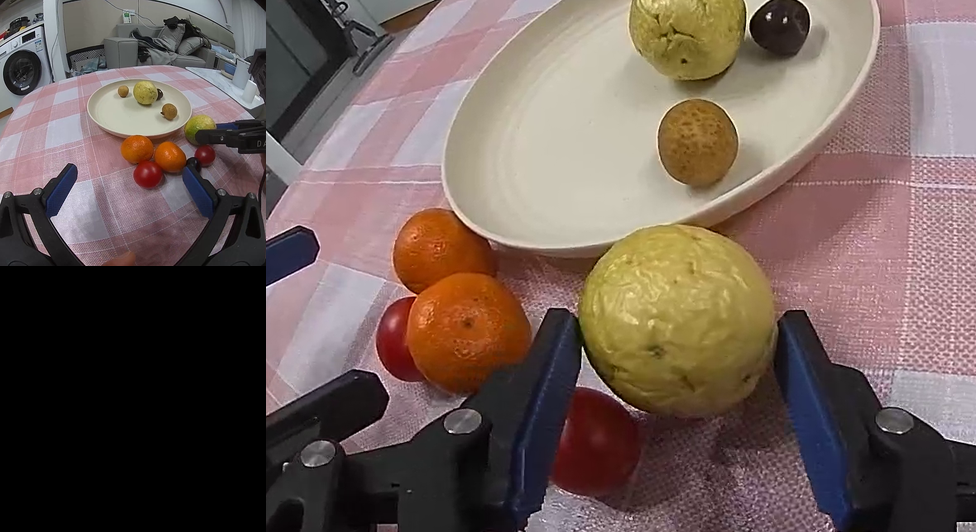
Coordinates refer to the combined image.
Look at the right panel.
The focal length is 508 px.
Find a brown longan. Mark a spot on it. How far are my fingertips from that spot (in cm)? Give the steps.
Where the fingertips would meet: pixel (680, 341), depth ≈ 12.9 cm
Brown longan: pixel (699, 142), depth ≈ 15.9 cm
Ahead = object depth - fingertip depth = 15.9 - 12.9 = 3.0 cm
Right of the fingertips ≈ 0.6 cm
Down from the fingertips ≈ -5.5 cm
Straight-line distance = sqrt(ahead^2 + right^2 + down^2) = sqrt(3.0^2 + 0.6^2 + (-5.5)^2) = 6.3 cm
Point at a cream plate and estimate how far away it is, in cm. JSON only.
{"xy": [568, 158], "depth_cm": 21.4}
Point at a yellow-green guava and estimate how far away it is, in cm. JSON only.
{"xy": [677, 318], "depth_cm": 9.9}
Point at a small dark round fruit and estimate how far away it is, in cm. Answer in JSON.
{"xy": [780, 26], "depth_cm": 19.0}
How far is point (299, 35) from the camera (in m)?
1.761
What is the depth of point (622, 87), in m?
0.230
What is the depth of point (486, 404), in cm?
8.1
